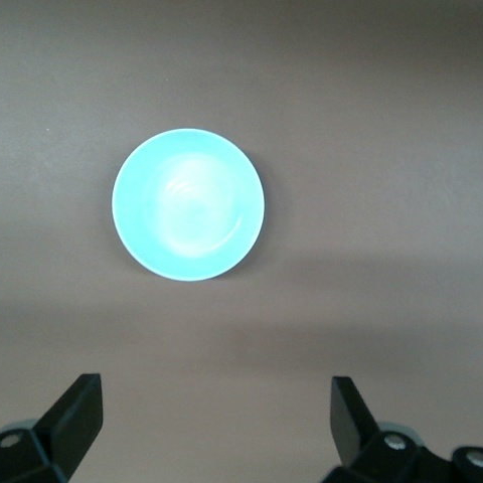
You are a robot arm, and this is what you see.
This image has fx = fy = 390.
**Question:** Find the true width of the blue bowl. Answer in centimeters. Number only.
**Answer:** 11.9

